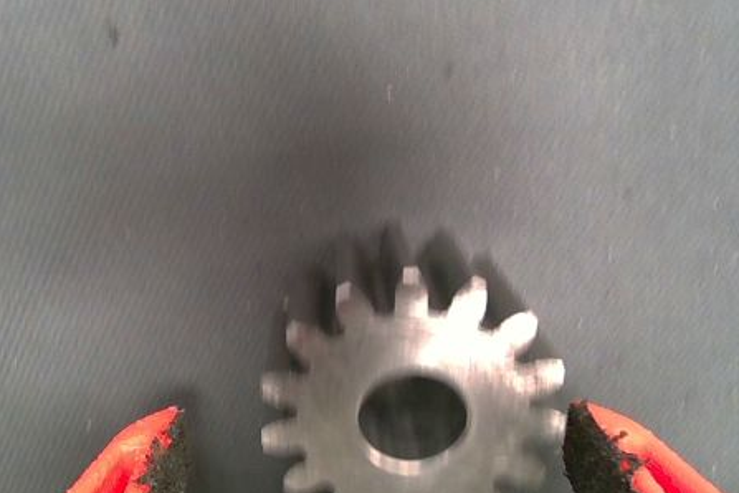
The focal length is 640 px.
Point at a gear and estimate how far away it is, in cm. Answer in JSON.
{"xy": [409, 341], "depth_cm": 8.1}
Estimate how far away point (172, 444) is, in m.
0.10
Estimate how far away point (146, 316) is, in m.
0.11
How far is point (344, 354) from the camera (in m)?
0.08
